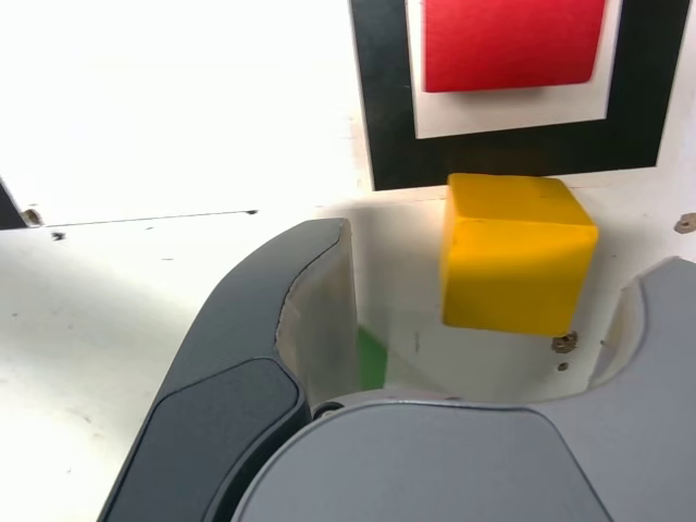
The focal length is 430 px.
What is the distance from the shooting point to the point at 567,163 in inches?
5.79

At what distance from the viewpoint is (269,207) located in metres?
0.18

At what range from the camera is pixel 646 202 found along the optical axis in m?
0.15

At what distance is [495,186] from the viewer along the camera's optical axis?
142mm

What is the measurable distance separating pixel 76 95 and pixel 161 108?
0.118ft

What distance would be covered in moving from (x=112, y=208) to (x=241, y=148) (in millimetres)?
72

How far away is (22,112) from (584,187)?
0.22 metres

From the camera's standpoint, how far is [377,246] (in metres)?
0.18

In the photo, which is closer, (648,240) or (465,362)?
(648,240)

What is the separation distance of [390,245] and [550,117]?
0.240 ft

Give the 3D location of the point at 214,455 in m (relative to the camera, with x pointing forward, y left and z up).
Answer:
(0.061, 0.019, -0.028)

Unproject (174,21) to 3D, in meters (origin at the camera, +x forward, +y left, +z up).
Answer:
(0.145, 0.059, 0.083)

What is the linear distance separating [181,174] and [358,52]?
8.6cm

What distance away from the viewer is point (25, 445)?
0.31 meters

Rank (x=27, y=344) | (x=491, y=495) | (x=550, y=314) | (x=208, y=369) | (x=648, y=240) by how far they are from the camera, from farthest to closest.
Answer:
(x=27, y=344) → (x=648, y=240) → (x=550, y=314) → (x=208, y=369) → (x=491, y=495)

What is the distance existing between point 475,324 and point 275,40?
115 millimetres

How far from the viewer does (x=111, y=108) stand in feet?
0.54

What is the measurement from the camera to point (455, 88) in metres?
0.11

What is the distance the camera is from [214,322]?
86mm

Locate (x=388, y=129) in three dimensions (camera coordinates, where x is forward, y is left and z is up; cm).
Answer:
(15.2, -1.6, 4.7)

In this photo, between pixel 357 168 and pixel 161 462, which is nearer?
pixel 161 462

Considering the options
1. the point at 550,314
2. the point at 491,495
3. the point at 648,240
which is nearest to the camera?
the point at 491,495

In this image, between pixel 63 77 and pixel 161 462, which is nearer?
pixel 161 462
